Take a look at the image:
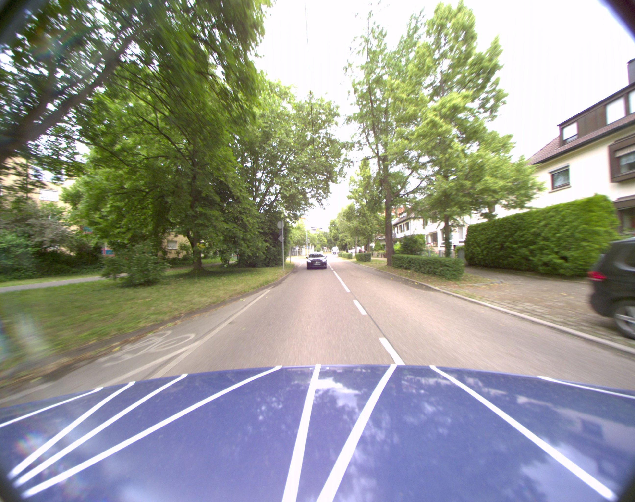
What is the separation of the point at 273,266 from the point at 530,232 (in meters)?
16.9

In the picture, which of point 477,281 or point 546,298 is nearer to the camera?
point 546,298

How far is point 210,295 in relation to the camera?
25.4ft

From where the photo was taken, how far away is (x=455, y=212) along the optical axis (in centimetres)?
727

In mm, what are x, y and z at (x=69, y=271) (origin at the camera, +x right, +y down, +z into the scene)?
(-20183, 1468, 18071)

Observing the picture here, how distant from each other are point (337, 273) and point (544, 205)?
1417cm

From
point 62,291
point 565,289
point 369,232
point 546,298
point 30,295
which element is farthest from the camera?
point 369,232

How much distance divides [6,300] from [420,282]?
51.2 feet

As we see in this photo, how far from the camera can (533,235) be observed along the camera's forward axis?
384 inches

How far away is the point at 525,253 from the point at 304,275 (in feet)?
39.1

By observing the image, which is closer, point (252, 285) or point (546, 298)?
point (546, 298)

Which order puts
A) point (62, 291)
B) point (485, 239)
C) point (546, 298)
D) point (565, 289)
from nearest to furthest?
point (546, 298)
point (565, 289)
point (62, 291)
point (485, 239)

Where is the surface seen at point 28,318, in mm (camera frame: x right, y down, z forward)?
(-6908, 1544, 5313)

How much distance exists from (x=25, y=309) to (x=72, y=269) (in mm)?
17160

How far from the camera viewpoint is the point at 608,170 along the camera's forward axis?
36.1ft

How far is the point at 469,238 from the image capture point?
14307 millimetres

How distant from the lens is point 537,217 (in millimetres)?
9742

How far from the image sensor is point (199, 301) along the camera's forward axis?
22.9 ft

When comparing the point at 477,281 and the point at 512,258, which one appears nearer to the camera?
the point at 477,281

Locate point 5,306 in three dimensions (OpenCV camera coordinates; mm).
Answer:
(-9567, 1609, 6805)

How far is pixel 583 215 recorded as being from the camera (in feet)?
26.0

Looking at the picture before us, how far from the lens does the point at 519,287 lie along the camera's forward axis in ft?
27.1

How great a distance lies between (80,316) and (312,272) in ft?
44.9
